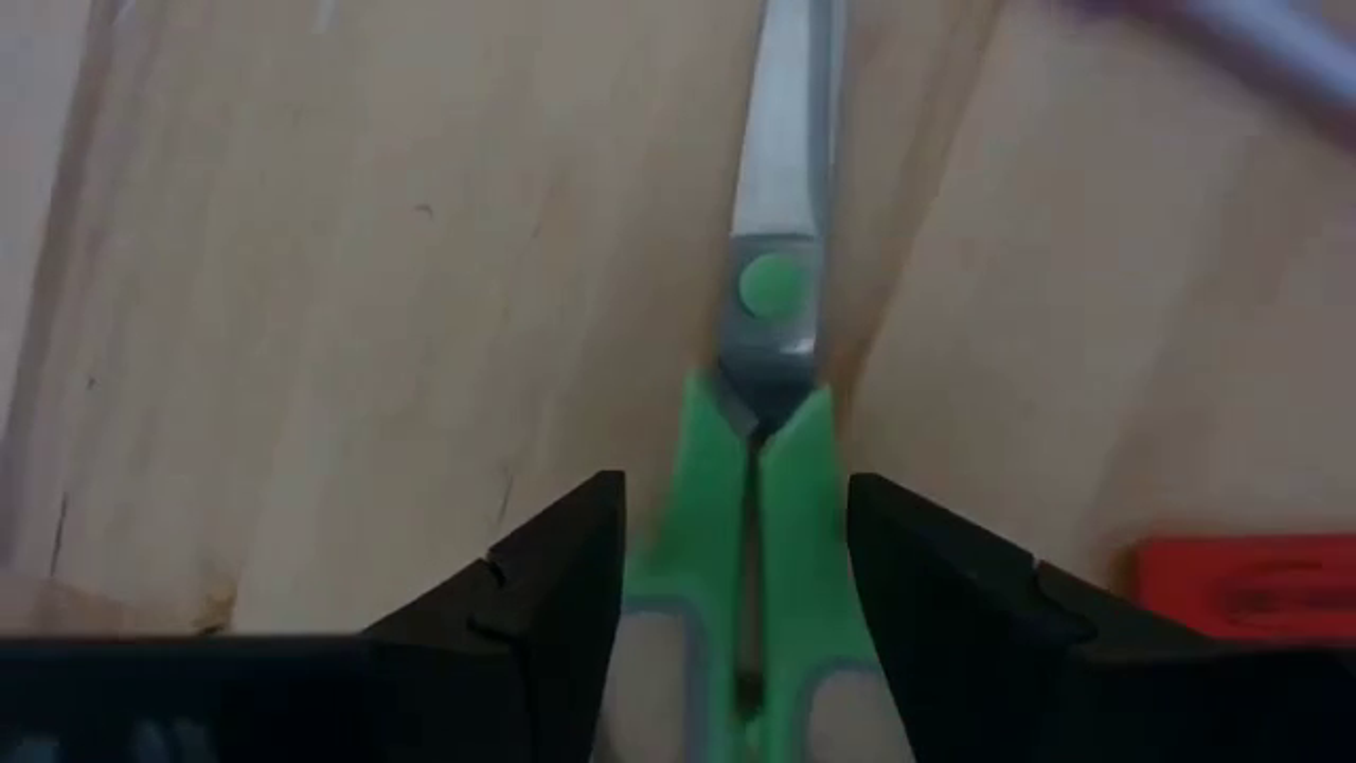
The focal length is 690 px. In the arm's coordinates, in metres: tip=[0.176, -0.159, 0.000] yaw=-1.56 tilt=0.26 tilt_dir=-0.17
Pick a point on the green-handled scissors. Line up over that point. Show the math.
Green-handled scissors: pixel (755, 446)
Spot straight below the gripper: (740, 498)
Gap right in the image: about 0.003 m
Gap up in the image: about 0.009 m
Image right, in the arm's axes = (cos(yaw), sin(yaw)) = (cos(-1.56), sin(-1.56)) = (0.011, -1.000)
Image up, in the arm's axes = (-sin(yaw), cos(yaw)) = (1.000, 0.011)
Move = gap right * image right + gap up * image up = 0.003 * (0.011, -1.000) + 0.009 * (1.000, 0.011) = (0.009, -0.003) m
Goal = tip + move = (0.176, -0.159) + (0.009, -0.003) = (0.185, -0.162) m
Distance to move = sqrt(0.009^2 + (-0.003)^2) = 0.009 m
Already lined up (within 0.02 m)? 0.009 < 0.02, so yes
